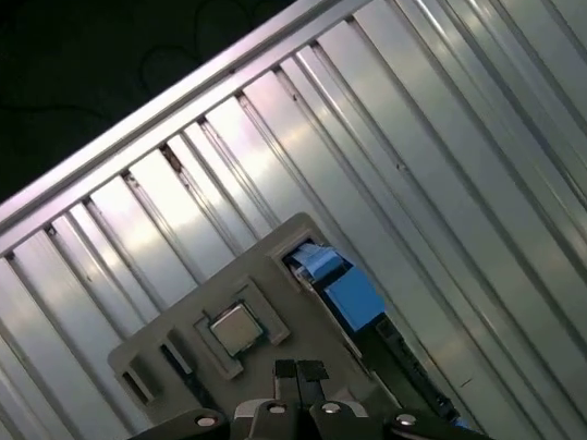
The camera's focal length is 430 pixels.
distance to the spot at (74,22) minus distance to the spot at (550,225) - 75.3 centimeters
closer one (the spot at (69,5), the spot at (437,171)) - The spot at (437,171)
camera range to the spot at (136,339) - 35.0 centimeters
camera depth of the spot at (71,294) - 35.4 centimeters
